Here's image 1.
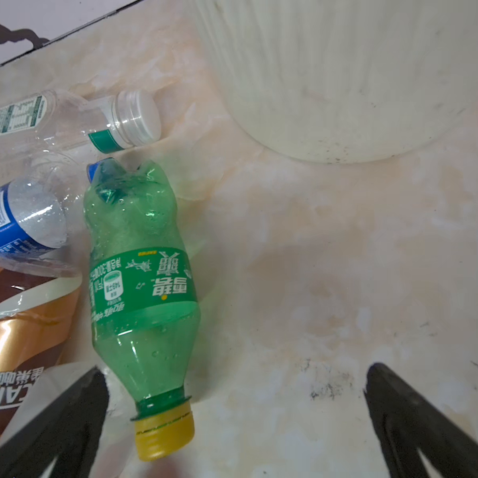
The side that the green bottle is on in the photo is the left.
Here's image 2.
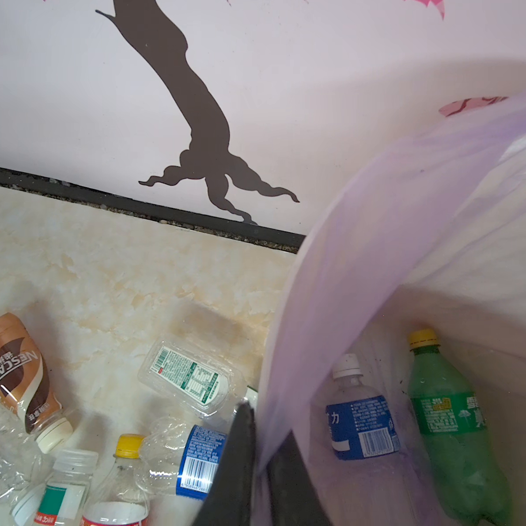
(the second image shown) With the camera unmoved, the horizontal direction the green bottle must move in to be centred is left.
